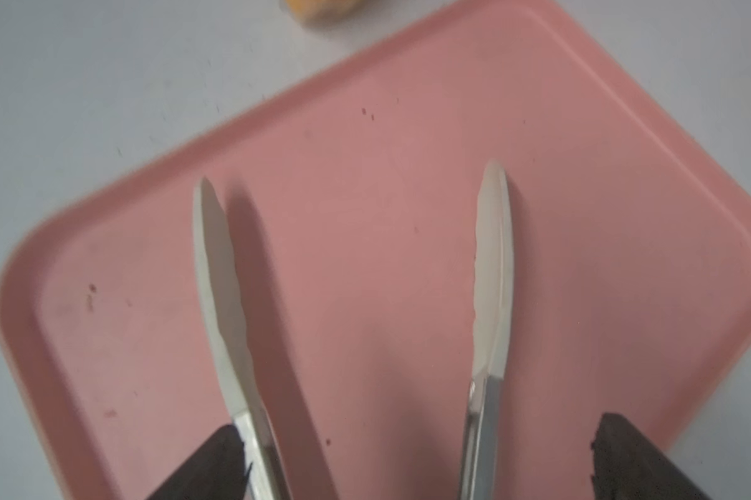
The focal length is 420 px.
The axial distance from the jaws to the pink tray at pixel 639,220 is 13cm.
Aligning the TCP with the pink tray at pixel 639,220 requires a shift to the right.
